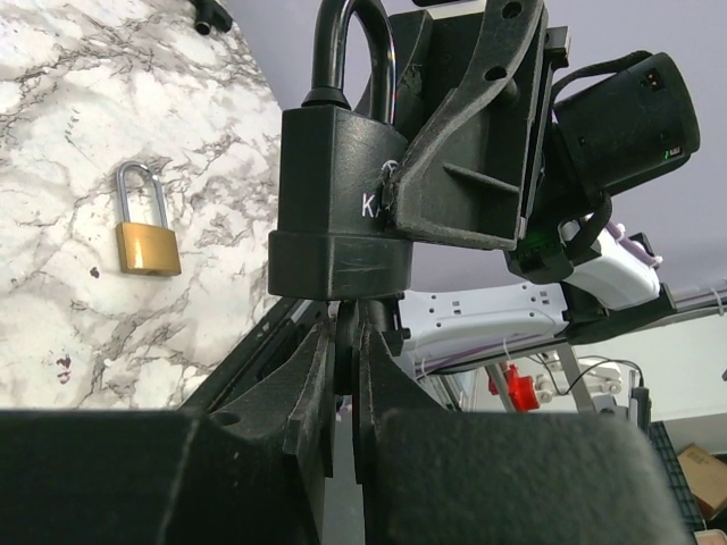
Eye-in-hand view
> Suppose a hand passes sideways just in front of the lens, blocking the brass padlock seen at (148,246) earlier than the black padlock seen at (332,250). From which side, left or right, did it enter?
1: left 2: right
1
> If a gripper meant to grasp the rightmost of the black padlock seen at (332,250) or the brass padlock seen at (148,246) in the image slipped onto the other one, which did it end up grasping?
1: the brass padlock 2: the black padlock
1
> To make 'the black padlock seen at (332,250) is ___ the camera than the brass padlock seen at (148,246)' true, which would you put in the blank, closer to or farther from?
1: farther from 2: closer to
2
